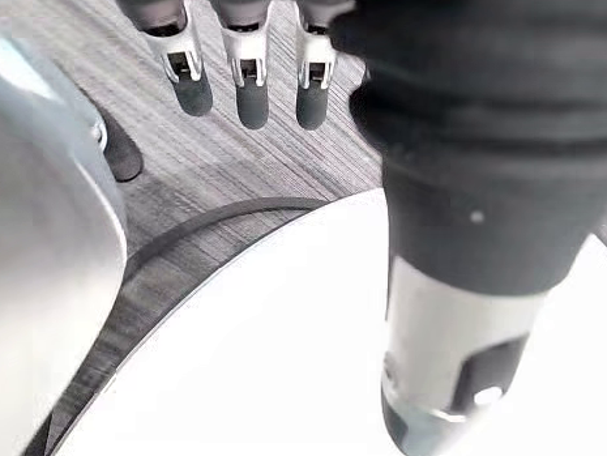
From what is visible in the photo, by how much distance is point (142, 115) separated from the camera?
55.8cm

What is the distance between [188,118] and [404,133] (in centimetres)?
57.5

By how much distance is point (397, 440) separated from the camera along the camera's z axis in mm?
92

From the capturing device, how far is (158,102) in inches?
22.22

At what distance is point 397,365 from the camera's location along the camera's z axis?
8.1 cm

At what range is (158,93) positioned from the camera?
564 mm

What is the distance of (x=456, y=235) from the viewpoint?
61 millimetres

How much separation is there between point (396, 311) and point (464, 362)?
0.047 ft

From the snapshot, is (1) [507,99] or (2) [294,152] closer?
(1) [507,99]

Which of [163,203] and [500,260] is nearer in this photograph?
[500,260]

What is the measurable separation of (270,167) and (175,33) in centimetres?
49.9

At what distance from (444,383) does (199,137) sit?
1.864 ft

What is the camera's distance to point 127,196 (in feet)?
1.82

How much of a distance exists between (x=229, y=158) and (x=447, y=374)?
565mm

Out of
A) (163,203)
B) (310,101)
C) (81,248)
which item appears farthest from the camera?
(163,203)

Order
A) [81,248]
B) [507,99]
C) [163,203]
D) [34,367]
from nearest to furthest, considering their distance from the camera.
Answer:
[507,99], [34,367], [81,248], [163,203]

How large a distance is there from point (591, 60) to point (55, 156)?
0.544ft

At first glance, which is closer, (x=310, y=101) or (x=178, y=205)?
(x=310, y=101)

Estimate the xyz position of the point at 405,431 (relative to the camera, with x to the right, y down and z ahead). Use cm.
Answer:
(2.2, 4.4, 8.7)

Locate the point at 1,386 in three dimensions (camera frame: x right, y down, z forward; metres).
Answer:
(-0.093, 0.048, 0.121)

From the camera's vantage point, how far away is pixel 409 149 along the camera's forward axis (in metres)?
0.06

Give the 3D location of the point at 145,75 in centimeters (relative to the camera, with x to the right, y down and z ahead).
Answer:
(-22.7, -21.9, 55.6)

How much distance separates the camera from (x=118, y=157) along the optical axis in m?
0.54
